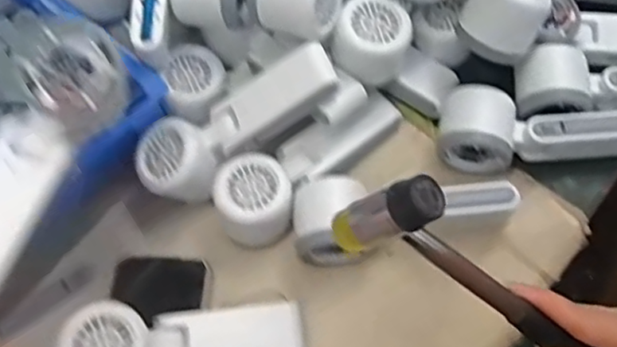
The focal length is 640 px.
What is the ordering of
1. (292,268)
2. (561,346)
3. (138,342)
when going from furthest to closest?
(292,268)
(138,342)
(561,346)

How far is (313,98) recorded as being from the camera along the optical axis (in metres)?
0.460

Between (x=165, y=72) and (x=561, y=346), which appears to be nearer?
(x=561, y=346)

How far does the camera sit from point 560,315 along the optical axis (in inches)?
13.67

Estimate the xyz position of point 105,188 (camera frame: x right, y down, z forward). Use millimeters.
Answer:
(-162, 11, 531)

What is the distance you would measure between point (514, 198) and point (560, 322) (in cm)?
13.6

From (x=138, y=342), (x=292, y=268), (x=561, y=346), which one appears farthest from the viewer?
(x=292, y=268)

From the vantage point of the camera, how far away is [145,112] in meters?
0.489

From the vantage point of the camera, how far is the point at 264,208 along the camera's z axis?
47.4 cm

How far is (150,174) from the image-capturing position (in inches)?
19.31

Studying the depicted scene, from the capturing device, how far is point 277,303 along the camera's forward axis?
0.481 meters

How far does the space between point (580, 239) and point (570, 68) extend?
0.135 metres

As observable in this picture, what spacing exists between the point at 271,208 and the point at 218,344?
0.102 m

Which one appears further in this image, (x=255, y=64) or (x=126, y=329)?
(x=255, y=64)

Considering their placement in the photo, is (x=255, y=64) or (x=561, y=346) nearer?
(x=561, y=346)

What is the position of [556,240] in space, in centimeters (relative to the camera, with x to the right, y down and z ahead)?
(19.3, 5.2, 48.3)

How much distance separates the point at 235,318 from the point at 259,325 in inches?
0.73

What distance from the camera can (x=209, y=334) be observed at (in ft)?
1.531

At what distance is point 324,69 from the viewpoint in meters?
0.457

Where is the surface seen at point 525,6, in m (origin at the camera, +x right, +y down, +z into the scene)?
(0.158, -0.122, 0.448)

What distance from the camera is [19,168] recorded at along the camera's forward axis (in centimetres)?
37.1

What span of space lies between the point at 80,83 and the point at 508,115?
308mm

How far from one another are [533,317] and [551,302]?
0.013m
